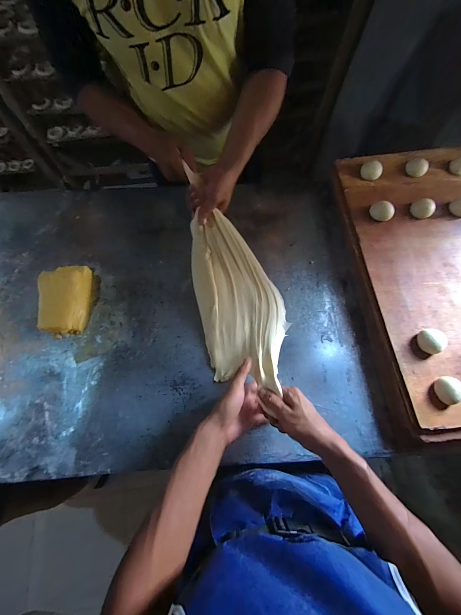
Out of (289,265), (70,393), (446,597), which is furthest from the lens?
(289,265)

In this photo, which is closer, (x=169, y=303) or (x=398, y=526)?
(x=398, y=526)

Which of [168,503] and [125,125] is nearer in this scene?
[168,503]

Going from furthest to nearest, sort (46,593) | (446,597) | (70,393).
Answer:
(46,593) → (70,393) → (446,597)

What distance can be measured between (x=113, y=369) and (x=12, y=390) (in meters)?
0.200

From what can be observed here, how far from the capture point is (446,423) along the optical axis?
45.8 centimetres

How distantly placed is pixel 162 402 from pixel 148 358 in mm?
90

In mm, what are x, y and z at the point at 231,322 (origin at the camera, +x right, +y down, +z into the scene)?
(3, 31, 548)

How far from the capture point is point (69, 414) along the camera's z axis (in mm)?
504

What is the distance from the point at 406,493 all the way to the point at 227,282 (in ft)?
4.327

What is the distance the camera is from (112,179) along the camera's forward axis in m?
1.879

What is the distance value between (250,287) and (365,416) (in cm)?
33.4

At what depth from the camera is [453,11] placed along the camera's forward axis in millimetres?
827

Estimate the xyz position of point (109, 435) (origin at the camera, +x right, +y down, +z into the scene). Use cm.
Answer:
(-22.0, 23.3, 49.1)

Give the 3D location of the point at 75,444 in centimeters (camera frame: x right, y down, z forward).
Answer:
(-27.8, 24.7, 48.5)

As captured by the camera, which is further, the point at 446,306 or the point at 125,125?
the point at 125,125

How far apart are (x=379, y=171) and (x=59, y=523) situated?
1932 mm

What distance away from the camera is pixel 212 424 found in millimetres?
413

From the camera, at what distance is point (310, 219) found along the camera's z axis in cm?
64.9

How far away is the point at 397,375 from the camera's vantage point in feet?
1.629

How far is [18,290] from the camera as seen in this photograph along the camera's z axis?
58.9cm

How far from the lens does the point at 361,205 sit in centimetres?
59.4

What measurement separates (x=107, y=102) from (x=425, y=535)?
916 mm
